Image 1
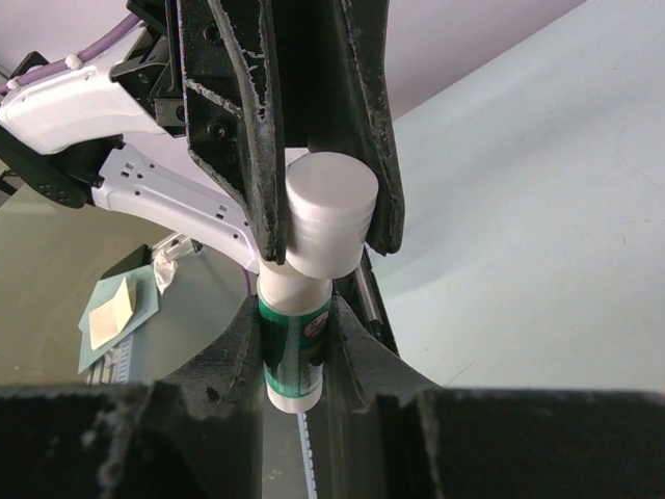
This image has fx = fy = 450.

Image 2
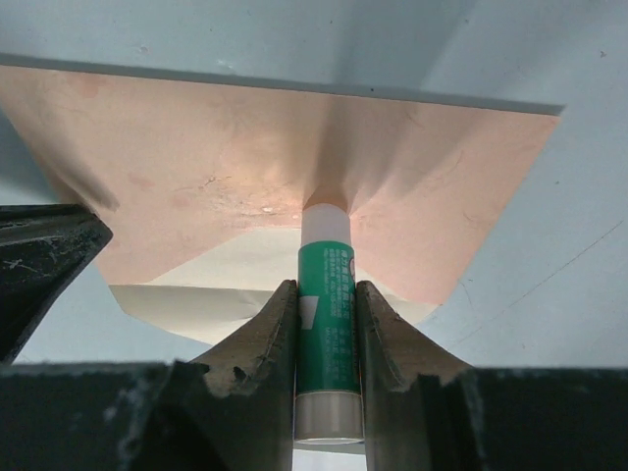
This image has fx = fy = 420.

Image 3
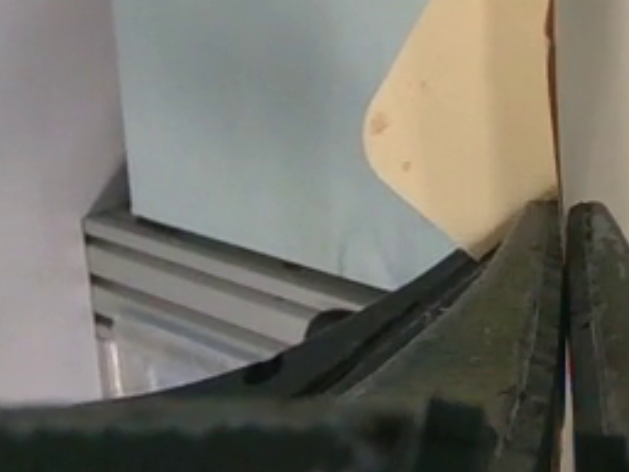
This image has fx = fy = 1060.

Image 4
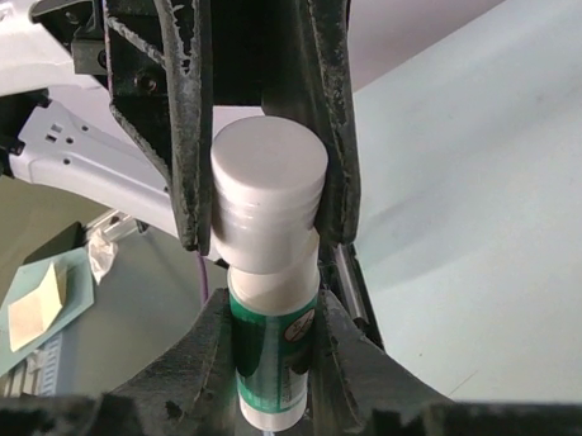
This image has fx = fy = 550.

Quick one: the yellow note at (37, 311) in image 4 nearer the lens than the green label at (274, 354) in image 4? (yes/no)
no
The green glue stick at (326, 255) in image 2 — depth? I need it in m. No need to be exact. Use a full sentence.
Relative to the camera, the green glue stick at (326, 255) in image 2 sits at a depth of 0.14 m.
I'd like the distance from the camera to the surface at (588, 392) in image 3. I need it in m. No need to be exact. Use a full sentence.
The photo places the surface at (588, 392) in image 3 at a depth of 0.08 m.
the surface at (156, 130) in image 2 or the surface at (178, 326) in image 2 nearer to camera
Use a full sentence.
In the depth comparison of the surface at (156, 130) in image 2 and the surface at (178, 326) in image 2, the closer one is the surface at (156, 130) in image 2.
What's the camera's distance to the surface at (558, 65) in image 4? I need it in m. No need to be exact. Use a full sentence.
The surface at (558, 65) in image 4 has a depth from the camera of 0.57 m.
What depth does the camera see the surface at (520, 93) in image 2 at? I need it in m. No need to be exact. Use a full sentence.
The depth of the surface at (520, 93) in image 2 is 0.11 m.
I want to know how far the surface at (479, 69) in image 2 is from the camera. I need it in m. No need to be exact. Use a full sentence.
The surface at (479, 69) in image 2 appears at a camera distance of 0.11 m.
